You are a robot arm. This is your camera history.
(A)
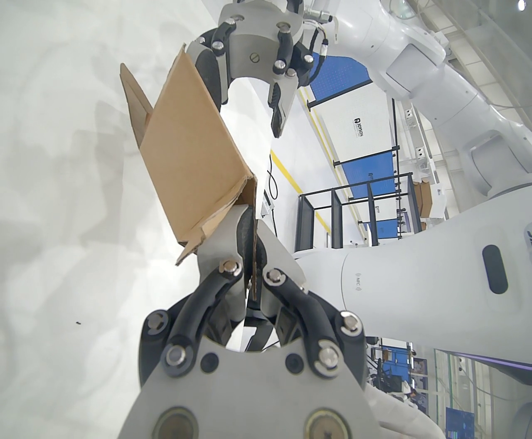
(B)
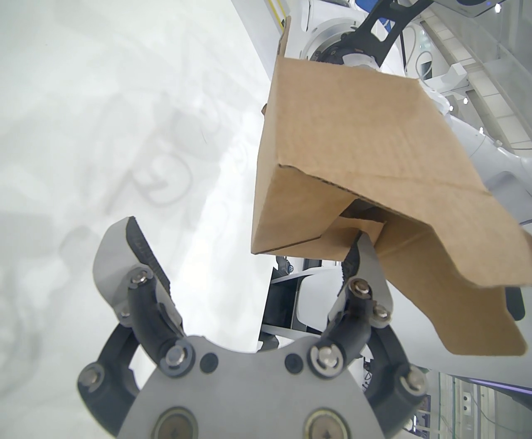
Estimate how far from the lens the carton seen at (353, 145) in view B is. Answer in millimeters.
67

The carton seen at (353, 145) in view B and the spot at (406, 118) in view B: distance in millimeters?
36

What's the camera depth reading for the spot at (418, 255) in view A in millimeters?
368

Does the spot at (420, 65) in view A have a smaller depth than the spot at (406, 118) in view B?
no

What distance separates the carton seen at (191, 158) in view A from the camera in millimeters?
129

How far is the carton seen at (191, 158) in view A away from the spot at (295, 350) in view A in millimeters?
119

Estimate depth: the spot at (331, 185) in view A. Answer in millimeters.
3537

